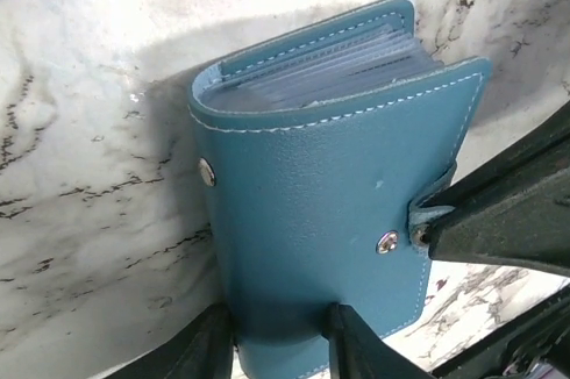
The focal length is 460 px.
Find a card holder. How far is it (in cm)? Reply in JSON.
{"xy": [314, 184], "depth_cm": 10.8}
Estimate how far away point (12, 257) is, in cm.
10.0
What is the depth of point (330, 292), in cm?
13.8
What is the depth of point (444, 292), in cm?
25.4
